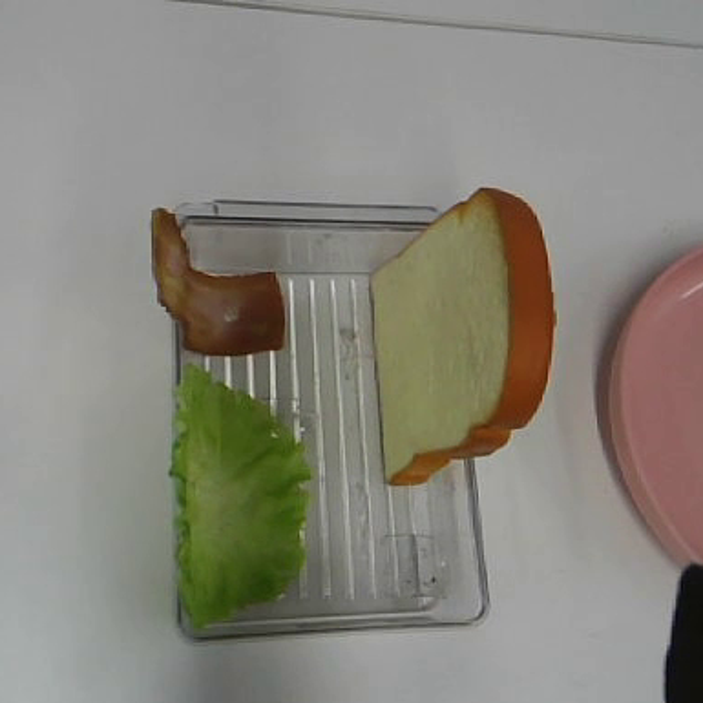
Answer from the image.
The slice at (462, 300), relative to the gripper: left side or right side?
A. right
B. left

A

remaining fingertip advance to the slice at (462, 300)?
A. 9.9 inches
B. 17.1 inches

A

